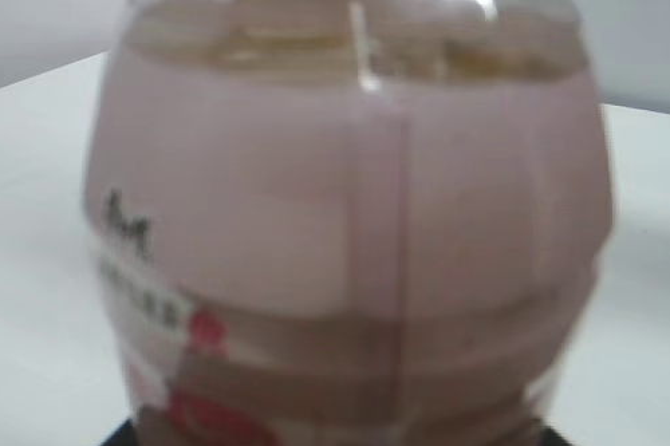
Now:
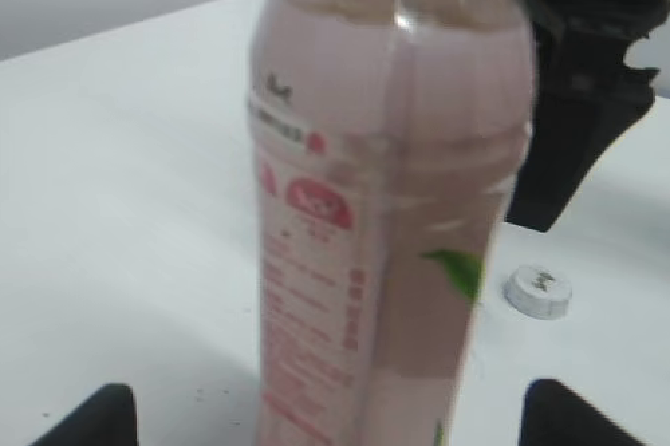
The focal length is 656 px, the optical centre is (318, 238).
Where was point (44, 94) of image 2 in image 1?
out of view
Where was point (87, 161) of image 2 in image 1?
[1, 241]
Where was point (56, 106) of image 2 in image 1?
out of view
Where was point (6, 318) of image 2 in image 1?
out of view
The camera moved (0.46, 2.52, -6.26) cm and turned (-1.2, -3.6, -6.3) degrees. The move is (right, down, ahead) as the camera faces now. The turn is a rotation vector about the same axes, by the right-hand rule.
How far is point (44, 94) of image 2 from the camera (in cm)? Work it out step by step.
Match in image 1: out of view, so can't triangulate
Depth: about 46.1 cm
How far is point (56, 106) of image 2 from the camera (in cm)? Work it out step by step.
Match in image 1: out of view, so can't triangulate
Depth: about 45.1 cm
